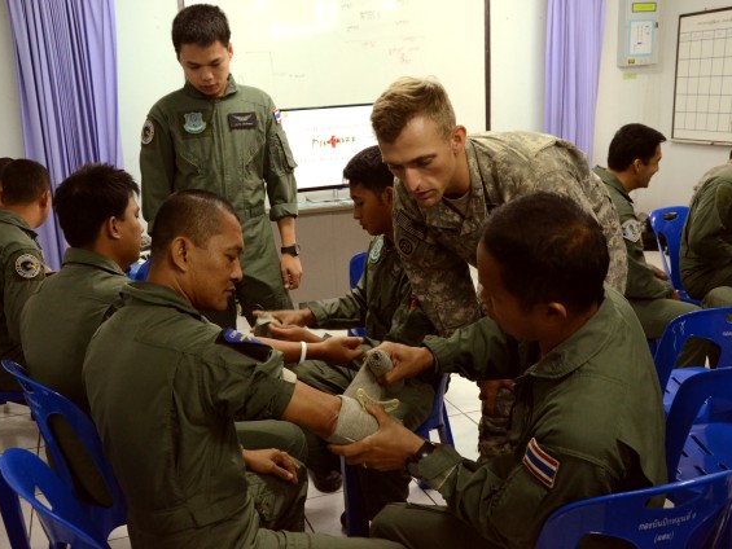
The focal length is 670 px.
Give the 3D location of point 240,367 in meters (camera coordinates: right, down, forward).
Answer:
(-0.25, 0.18, 1.32)

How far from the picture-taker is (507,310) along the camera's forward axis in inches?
48.7

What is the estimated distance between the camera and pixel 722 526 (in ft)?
4.06

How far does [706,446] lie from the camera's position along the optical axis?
206 centimetres

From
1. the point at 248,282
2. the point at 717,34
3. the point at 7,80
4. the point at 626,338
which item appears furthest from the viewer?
the point at 717,34

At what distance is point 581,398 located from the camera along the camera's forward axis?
3.72ft

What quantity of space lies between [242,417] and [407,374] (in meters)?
0.52

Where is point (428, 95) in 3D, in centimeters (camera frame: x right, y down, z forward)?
(16, -45, 169)

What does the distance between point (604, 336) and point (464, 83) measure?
4649mm

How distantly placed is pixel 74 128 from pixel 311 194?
1752 mm

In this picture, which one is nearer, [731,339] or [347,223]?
[731,339]

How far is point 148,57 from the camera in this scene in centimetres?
483

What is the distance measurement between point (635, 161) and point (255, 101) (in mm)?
1810

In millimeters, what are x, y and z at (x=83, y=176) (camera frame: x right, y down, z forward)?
(-835, -289, 1980)

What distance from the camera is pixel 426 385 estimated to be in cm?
207

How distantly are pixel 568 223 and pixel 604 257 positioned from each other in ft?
0.31

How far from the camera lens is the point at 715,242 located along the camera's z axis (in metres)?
3.27

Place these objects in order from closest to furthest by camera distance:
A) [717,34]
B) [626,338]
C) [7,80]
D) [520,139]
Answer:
[626,338] → [520,139] → [7,80] → [717,34]

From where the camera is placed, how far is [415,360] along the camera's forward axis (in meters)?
1.73

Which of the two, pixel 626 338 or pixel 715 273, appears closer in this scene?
pixel 626 338

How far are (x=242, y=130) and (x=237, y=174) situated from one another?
0.62 feet

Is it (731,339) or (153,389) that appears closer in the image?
(153,389)

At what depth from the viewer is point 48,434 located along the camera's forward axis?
65.8 inches
